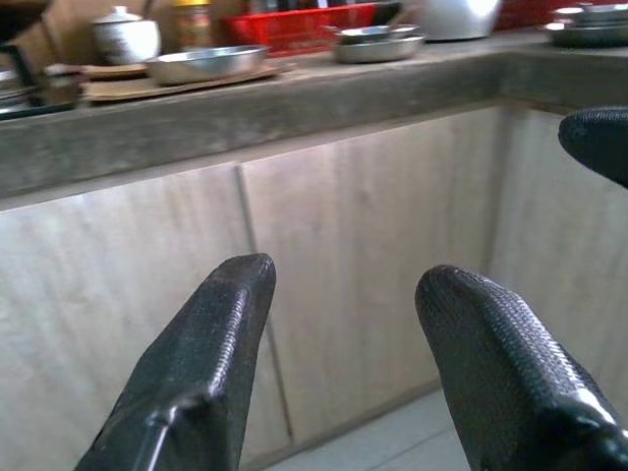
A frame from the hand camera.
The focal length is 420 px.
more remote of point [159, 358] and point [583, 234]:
point [583, 234]
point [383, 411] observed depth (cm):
99.5
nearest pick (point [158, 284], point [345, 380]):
point [158, 284]
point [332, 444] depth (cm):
94.5
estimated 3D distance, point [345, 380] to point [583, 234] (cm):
53.1
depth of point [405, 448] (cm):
91.8
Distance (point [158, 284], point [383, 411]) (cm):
65.3
